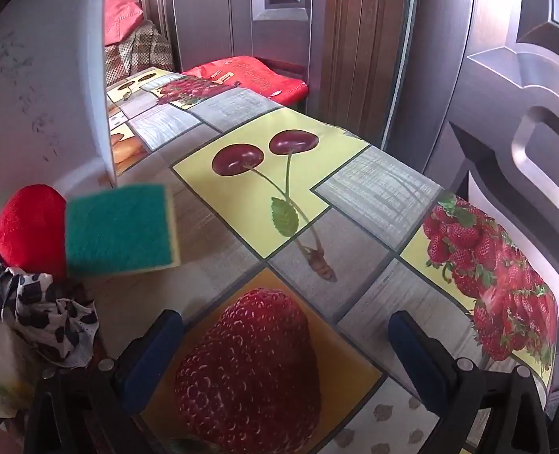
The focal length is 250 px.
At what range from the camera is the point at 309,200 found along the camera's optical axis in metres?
0.15

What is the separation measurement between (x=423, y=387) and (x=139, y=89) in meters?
0.51

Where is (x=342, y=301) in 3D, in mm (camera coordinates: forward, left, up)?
(110, -30, -35)

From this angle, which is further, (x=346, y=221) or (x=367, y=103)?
(x=367, y=103)

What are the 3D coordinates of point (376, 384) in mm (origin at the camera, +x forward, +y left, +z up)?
(84, -42, -68)

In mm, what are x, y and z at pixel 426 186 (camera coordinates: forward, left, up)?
(151, -104, 30)

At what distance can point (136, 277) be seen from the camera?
12.2 centimetres

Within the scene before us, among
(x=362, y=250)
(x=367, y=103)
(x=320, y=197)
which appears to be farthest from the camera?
(x=367, y=103)

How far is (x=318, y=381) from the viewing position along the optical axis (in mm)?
88

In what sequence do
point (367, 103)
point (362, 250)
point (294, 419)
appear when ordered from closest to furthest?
point (294, 419), point (362, 250), point (367, 103)

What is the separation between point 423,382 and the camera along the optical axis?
0.06 metres

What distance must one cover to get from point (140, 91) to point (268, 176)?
1.126ft

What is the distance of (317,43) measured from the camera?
0.40m

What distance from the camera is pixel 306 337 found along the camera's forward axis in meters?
0.10

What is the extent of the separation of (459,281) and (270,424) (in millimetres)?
121

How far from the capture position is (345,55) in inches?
10.10

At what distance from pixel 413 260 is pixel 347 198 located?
0.06 meters

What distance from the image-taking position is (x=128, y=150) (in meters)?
0.21

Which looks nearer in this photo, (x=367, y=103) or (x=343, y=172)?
(x=343, y=172)

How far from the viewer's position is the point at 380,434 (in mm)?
69

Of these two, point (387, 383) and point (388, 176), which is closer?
point (387, 383)

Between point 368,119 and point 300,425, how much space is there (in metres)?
0.34

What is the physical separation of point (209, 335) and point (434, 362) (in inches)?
3.72
